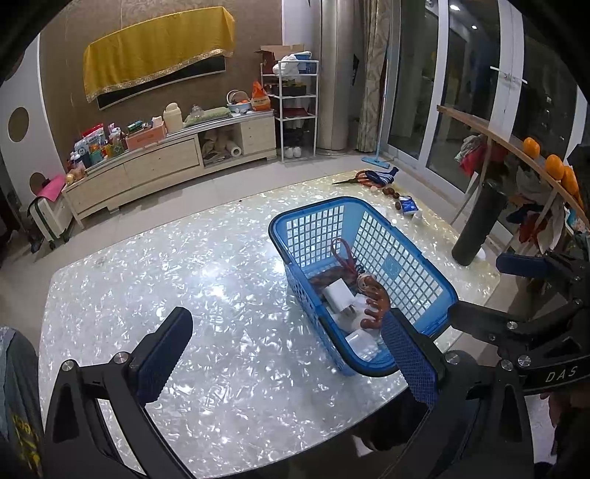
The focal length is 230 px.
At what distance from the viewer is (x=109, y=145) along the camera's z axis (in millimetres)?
1027

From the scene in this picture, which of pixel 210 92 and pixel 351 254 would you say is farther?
pixel 210 92

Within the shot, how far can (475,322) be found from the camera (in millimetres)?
88

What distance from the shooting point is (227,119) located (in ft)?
4.456

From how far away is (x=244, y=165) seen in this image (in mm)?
1694

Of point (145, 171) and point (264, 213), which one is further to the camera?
point (145, 171)

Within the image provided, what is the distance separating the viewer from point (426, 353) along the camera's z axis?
0.066 m

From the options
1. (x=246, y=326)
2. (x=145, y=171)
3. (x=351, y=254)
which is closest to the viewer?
(x=246, y=326)

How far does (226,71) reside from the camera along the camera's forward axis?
1.333 meters

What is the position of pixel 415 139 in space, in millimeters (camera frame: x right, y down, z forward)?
(1140, -964, 1661)

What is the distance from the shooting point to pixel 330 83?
4.650ft

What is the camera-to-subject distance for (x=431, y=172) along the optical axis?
157.6 centimetres

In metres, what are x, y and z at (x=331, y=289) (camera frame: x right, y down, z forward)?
(0.063, 0.065, 0.335)

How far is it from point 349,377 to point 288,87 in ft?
5.557

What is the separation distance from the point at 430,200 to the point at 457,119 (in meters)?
1.107

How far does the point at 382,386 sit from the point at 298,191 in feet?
1.711

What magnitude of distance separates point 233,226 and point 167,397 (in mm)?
398
